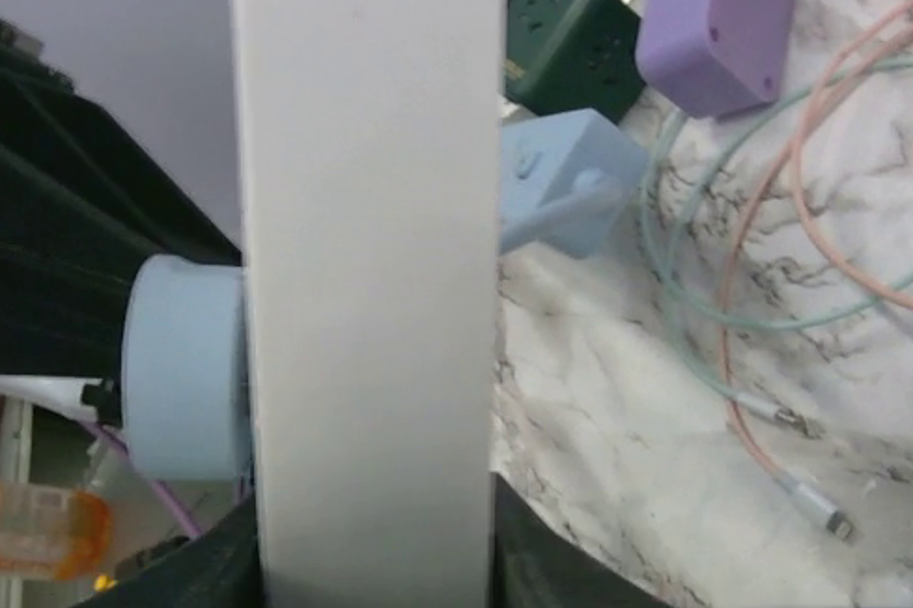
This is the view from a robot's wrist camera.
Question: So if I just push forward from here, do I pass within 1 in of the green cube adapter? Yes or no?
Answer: No

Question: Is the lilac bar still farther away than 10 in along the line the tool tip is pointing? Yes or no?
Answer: No

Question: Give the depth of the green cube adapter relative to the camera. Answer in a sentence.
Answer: I'd say 12.1 in.

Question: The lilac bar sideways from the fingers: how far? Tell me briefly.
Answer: Probably 4.5 in right.

